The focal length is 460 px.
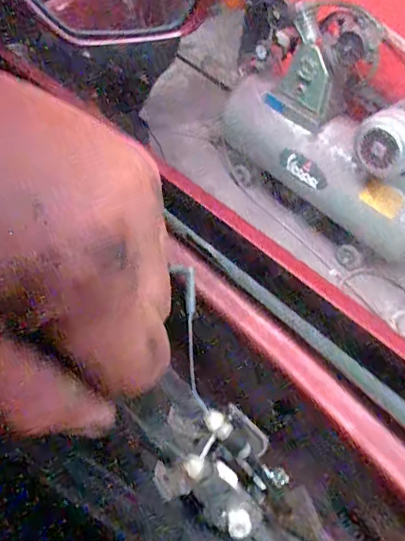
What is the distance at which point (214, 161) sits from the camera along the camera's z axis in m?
2.119

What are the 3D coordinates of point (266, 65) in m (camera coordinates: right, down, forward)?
(0.257, -0.819, 1.801)

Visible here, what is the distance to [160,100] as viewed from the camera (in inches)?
96.26

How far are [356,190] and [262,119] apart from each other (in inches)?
19.22

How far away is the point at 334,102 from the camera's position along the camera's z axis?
1664 millimetres

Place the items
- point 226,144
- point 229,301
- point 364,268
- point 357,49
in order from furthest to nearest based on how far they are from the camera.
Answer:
1. point 226,144
2. point 364,268
3. point 357,49
4. point 229,301

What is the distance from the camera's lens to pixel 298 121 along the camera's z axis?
67.87 inches

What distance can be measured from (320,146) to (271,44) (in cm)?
45.4

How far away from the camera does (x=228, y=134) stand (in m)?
2.019

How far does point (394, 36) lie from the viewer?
1493 mm

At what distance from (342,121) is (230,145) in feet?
1.798

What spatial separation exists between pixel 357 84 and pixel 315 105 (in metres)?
0.161

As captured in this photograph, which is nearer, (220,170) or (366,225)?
(366,225)

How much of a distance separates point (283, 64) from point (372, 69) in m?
0.342

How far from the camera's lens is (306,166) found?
1694 mm

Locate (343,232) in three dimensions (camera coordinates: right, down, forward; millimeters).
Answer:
(535, -145, 1733)

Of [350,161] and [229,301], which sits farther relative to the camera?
[350,161]

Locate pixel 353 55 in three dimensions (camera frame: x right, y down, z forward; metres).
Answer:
(0.522, -0.744, 1.549)

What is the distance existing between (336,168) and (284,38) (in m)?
0.526

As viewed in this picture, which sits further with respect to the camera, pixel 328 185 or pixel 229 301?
pixel 328 185

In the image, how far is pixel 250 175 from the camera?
1.977 m

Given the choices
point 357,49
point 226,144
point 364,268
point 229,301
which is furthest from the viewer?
point 226,144

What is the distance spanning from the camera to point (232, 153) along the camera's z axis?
201.7 cm
